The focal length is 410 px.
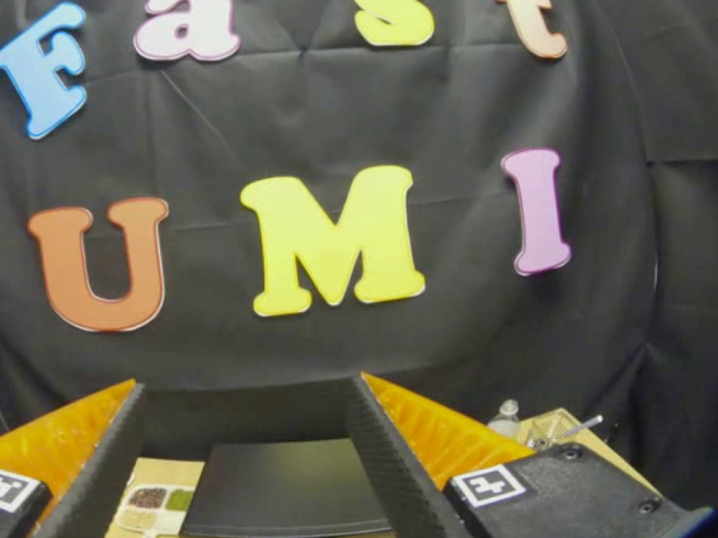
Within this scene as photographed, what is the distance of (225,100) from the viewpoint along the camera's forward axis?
716 mm

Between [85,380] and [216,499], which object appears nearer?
[216,499]

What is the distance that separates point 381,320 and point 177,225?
1.525 feet

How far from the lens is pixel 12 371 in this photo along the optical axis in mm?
673

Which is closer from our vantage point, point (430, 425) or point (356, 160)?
point (430, 425)

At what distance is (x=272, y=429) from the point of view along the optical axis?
82.0cm

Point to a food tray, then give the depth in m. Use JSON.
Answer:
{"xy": [155, 508], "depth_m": 0.583}

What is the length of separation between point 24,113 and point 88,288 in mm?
483

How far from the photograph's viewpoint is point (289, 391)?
0.815 m

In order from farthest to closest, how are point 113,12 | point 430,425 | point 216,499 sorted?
point 113,12, point 216,499, point 430,425

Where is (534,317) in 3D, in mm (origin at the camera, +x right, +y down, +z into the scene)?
(444, 146, 945)

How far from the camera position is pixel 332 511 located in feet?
1.476

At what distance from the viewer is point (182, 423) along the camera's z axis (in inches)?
30.37

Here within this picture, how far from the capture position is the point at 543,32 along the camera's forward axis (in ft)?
2.929

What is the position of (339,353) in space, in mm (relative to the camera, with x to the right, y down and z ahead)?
(-33, 199, 832)

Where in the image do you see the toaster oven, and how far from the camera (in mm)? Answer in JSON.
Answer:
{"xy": [292, 508], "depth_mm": 451}

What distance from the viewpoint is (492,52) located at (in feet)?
2.768

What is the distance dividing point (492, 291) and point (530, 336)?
201 mm

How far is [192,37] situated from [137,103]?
0.210 meters
